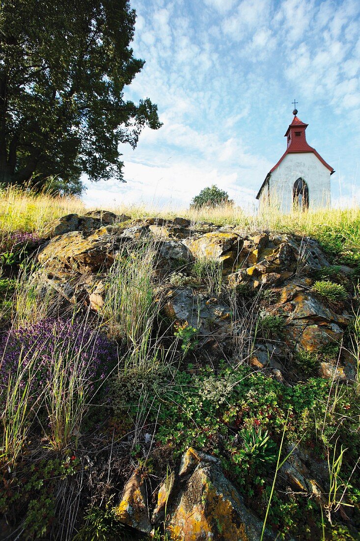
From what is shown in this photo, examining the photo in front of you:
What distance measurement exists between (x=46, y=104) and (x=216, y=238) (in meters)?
13.4

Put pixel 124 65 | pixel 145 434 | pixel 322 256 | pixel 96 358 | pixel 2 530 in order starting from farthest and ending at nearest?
pixel 124 65
pixel 322 256
pixel 96 358
pixel 145 434
pixel 2 530

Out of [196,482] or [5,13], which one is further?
[5,13]

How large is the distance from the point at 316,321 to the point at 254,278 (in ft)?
3.36

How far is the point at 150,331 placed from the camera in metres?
2.85

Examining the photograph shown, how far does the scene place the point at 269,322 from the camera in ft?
10.4

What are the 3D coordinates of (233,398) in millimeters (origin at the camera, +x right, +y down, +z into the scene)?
(475, 1147, 2285)

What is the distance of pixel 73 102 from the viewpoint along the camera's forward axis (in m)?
12.9

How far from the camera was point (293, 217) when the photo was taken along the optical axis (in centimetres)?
662

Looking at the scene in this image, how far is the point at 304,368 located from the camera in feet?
9.27

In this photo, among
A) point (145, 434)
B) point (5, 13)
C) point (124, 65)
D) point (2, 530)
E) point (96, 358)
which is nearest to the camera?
point (2, 530)

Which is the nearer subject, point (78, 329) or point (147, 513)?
point (147, 513)

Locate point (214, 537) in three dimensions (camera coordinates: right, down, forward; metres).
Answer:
(0.21, 1.62, 1.55)

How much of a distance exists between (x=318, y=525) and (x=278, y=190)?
24.0 feet

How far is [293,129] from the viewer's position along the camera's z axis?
2484cm

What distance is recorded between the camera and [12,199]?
6.19m

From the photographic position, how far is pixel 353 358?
2.93 metres

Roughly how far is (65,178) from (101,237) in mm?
14146

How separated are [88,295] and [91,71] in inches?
589

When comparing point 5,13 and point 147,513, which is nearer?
point 147,513

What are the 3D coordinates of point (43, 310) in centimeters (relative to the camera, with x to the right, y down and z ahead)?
(-166, 48, 311)

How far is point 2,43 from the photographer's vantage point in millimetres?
11664

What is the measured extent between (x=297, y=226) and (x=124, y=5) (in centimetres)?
1615
